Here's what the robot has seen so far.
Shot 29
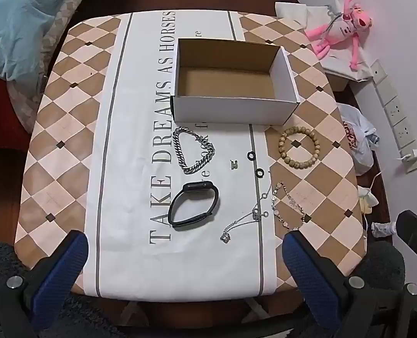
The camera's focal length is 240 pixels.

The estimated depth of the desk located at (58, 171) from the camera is 31.7 centimetres.
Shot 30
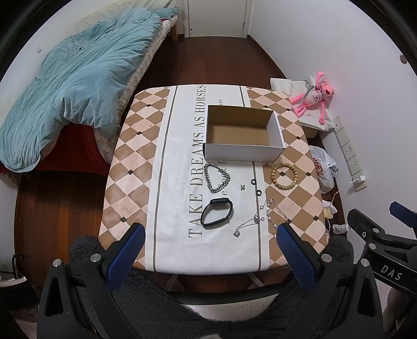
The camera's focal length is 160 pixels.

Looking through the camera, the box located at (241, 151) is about 34.9 centimetres away.
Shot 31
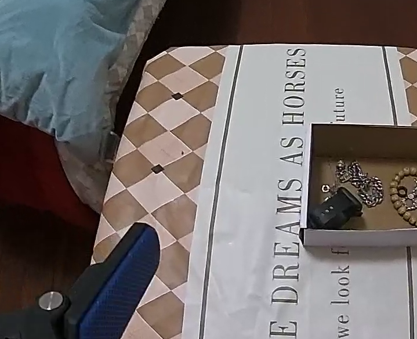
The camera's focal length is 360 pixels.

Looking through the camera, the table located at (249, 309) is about 36.8 centimetres away.
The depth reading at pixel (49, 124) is 48.1 centimetres.
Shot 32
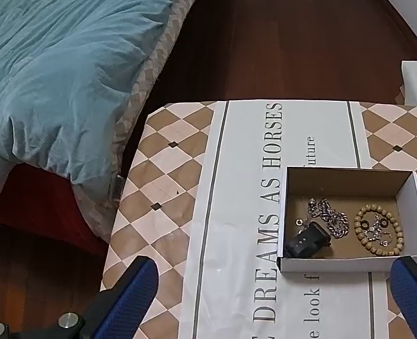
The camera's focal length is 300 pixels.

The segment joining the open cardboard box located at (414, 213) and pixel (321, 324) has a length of 18.8 centimetres.
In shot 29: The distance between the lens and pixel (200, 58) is 37.9 centimetres.
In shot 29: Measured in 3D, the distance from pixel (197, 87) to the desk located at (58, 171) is 26.7 centimetres.
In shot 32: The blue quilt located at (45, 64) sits 48.1 centimetres from the camera.
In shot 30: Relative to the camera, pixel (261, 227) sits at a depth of 32.9 centimetres.
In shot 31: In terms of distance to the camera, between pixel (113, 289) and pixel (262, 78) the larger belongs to pixel (262, 78).
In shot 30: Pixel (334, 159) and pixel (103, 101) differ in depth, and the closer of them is pixel (103, 101).
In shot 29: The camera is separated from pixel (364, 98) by 82.7 centimetres.
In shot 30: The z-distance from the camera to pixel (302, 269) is 6.8 centimetres.
